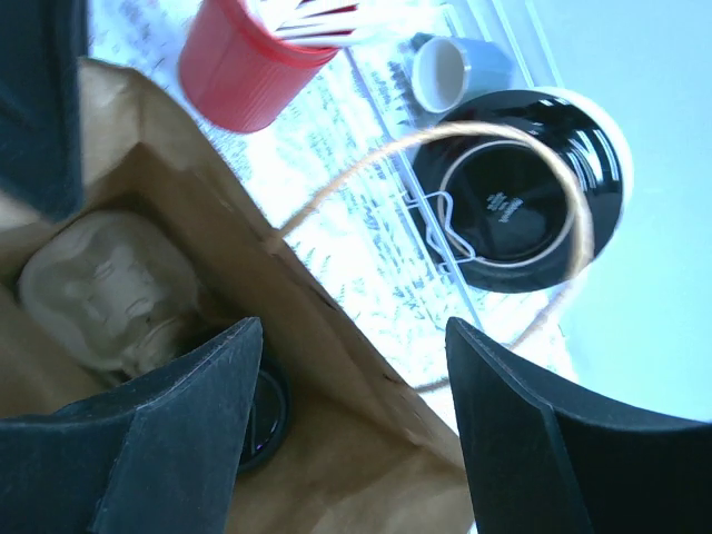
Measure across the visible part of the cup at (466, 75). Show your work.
Physical span ≈ 12.0 cm
Edge pixels: (412, 75), (511, 75)
Span in pixels = 511 - 412 = 99 px
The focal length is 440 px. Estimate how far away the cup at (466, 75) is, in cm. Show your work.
Depth = focal length · physical span / span in pixels = 440 · 12.0 / 99 = 53.3 cm
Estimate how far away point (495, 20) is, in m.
0.587
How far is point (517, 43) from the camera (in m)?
0.581
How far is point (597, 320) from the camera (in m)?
0.656
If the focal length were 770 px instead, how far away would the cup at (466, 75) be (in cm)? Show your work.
Depth = focal length · physical span / span in pixels = 770 · 12.0 / 99 = 93.3 cm
